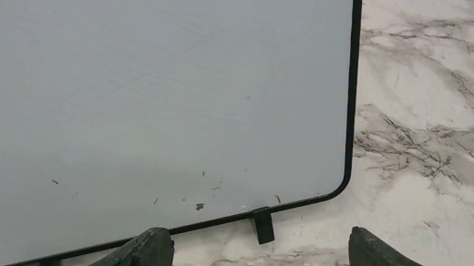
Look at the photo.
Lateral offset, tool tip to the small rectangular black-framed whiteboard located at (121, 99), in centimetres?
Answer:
Something like 8.2 cm to the left.
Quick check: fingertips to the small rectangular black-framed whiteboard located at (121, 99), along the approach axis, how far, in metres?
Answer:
About 0.103 m.
